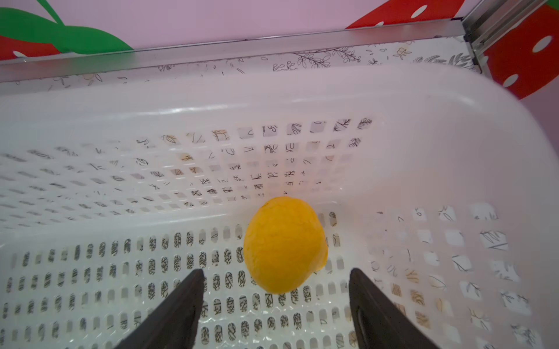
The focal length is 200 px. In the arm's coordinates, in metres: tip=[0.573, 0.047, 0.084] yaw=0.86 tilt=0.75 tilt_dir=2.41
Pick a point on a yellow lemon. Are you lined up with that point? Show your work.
Yellow lemon: pixel (286, 247)
Where the gripper would land if lowered vertically: (274, 275)
Error right in the image: about 0.007 m
Error up in the image: about 0.014 m
Image right, in the arm's axes = (cos(yaw), sin(yaw)) = (cos(0.86), sin(0.86)) = (0.652, 0.758)
Image up, in the arm's axes = (-sin(yaw), cos(yaw)) = (-0.758, 0.652)
Move = error right * image right + error up * image up = 0.007 * (0.652, 0.758) + 0.014 * (-0.758, 0.652) = (-0.006, 0.014) m
New position = tip + move = (0.573, 0.047) + (-0.006, 0.014) = (0.567, 0.061) m
Length of the move = sqrt((-0.006)^2 + 0.014^2) = 0.015 m
Lined up (within 0.02 m)? 0.015 < 0.02, so yes
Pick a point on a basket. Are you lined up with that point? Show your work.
Basket: pixel (140, 170)
Where the gripper would land if lowered vertically: (274, 275)
Error right in the image: about -0.066 m
Error up in the image: about 0.050 m
Image right, in the arm's axes = (cos(yaw), sin(yaw)) = (cos(0.86), sin(0.86)) = (0.652, 0.758)
Image up, in the arm's axes = (-sin(yaw), cos(yaw)) = (-0.758, 0.652)
Move = error right * image right + error up * image up = -0.066 * (0.652, 0.758) + 0.050 * (-0.758, 0.652) = (-0.081, -0.017) m
New position = tip + move = (0.573, 0.047) + (-0.081, -0.017) = (0.492, 0.030) m
Length of the move = sqrt((-0.081)^2 + (-0.017)^2) = 0.083 m
Lined up (within 0.02 m)? 0.083 >= 0.02, so no
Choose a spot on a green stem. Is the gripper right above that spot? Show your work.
Green stem: pixel (59, 21)
Where the gripper would land if lowered vertically: (274, 275)
Error right in the image: about -0.201 m
Error up in the image: about 0.200 m
Image right, in the arm's axes = (cos(yaw), sin(yaw)) = (cos(0.86), sin(0.86)) = (0.652, 0.758)
Image up, in the arm's axes = (-sin(yaw), cos(yaw)) = (-0.758, 0.652)
Move = error right * image right + error up * image up = -0.201 * (0.652, 0.758) + 0.200 * (-0.758, 0.652) = (-0.283, -0.022) m
New position = tip + move = (0.573, 0.047) + (-0.283, -0.022) = (0.290, 0.025) m
Length of the move = sqrt((-0.283)^2 + (-0.022)^2) = 0.284 m
Lined up (within 0.02 m)? 0.284 >= 0.02, so no
